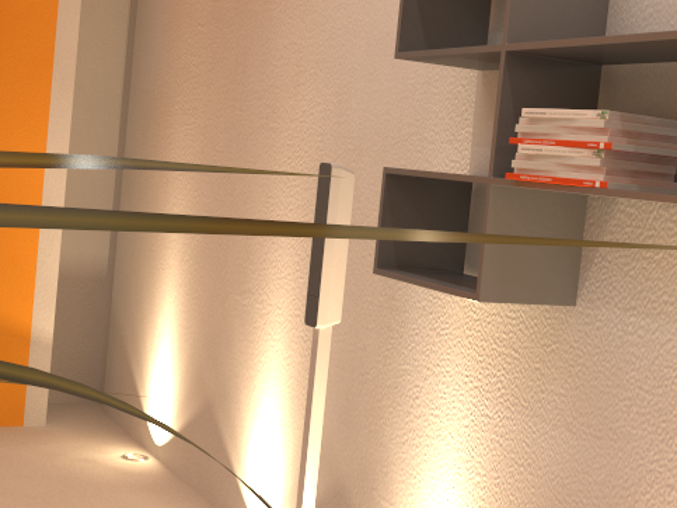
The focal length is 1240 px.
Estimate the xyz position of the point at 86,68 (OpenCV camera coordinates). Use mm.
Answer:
(-1234, -909, 6047)

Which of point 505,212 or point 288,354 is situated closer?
point 505,212

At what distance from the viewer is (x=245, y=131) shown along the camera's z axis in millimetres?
4563

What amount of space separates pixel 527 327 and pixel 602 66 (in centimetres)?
62

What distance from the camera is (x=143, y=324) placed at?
18.2 ft

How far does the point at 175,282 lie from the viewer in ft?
17.0

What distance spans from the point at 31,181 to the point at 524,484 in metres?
3.29

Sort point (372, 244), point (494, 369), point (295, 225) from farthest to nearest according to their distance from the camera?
point (372, 244)
point (494, 369)
point (295, 225)

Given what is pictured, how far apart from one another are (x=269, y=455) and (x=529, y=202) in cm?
185

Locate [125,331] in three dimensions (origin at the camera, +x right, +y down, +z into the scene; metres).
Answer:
(-0.99, 0.36, 5.79)

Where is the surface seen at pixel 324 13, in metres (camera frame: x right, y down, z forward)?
(-0.05, -0.78, 4.00)

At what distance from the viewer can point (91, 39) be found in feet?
19.8

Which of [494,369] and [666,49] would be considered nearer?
[666,49]

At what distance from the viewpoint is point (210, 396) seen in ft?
15.5

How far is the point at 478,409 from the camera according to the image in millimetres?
3066

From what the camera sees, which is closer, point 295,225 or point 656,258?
point 295,225

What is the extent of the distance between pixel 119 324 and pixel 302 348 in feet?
6.82

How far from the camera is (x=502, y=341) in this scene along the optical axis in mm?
2988

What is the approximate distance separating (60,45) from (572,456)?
3.54 m

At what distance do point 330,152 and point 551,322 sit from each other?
1.29 metres

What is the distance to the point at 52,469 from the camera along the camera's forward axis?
4.94 m

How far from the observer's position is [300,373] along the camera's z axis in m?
4.01

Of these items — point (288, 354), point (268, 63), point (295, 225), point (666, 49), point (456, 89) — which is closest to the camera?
point (295, 225)
